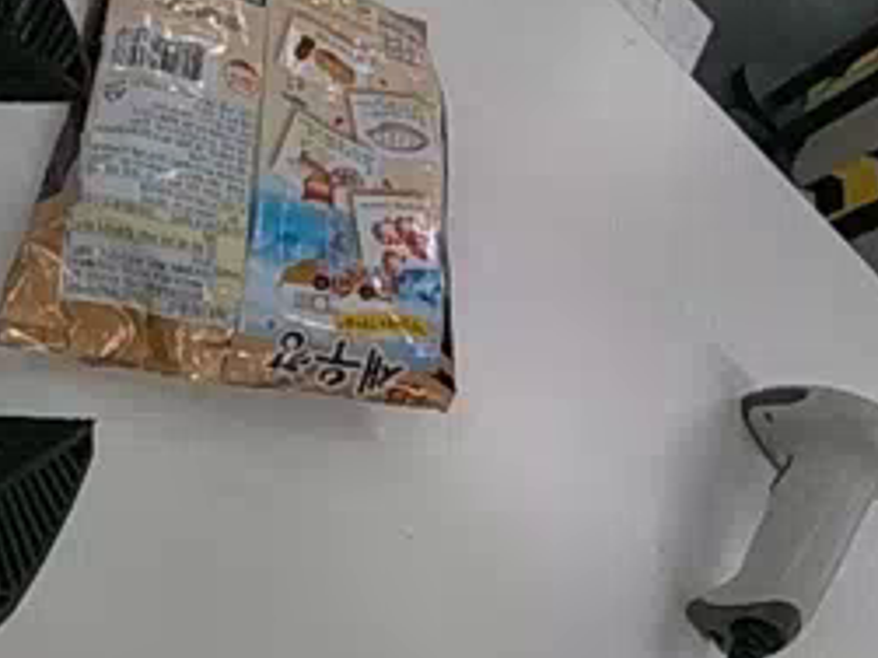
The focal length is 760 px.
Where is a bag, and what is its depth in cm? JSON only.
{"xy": [250, 169], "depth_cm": 28.6}
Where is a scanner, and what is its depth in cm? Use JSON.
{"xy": [816, 512], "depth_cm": 35.4}
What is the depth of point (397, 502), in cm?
30.8
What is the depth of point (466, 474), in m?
0.331
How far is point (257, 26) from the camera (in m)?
0.318
